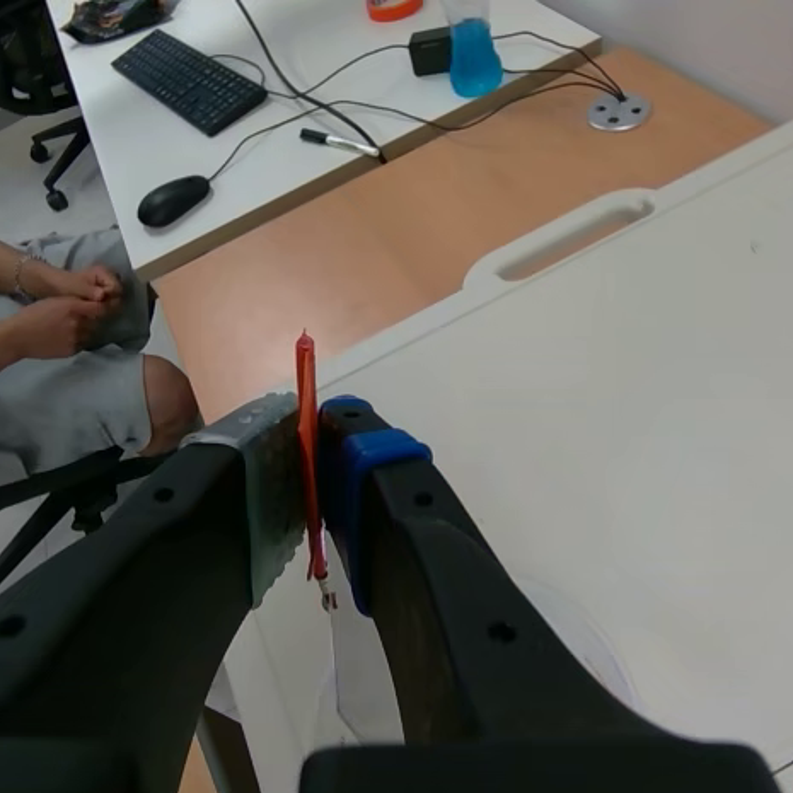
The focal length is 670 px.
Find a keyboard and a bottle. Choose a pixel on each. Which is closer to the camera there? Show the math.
Keyboard: at (188, 81), depth ~ 107.0 cm
Bottle: at (476, 63), depth ~ 85.9 cm
Depths: 85.9 < 107.0
Answer: bottle
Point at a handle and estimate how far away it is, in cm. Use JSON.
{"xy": [498, 268], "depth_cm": 41.1}
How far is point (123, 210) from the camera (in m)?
0.92
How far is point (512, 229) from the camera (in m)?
0.73
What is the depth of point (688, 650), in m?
0.26
